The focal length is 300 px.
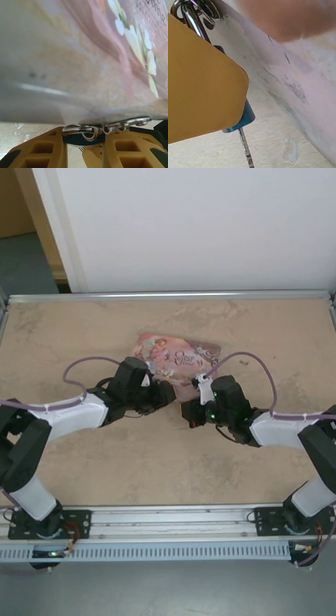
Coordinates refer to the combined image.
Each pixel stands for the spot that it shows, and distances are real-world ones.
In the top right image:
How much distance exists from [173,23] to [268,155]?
0.12 metres

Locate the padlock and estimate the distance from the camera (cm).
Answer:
(245, 115), 8.6 cm

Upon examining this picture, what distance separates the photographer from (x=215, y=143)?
0.629ft

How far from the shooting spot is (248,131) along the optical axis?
182 mm

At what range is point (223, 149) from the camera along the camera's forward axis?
187 millimetres

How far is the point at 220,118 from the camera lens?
7.7 cm

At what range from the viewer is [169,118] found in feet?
0.22

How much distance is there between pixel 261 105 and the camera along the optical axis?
0.18 metres

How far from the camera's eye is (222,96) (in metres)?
0.08

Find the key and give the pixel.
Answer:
[250, 161]

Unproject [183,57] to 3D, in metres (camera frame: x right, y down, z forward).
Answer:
(-0.015, -0.006, 0.067)

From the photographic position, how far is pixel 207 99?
2.88 inches

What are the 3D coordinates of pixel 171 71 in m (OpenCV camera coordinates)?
(-0.017, -0.003, 0.065)

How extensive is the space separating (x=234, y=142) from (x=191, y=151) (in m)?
0.03
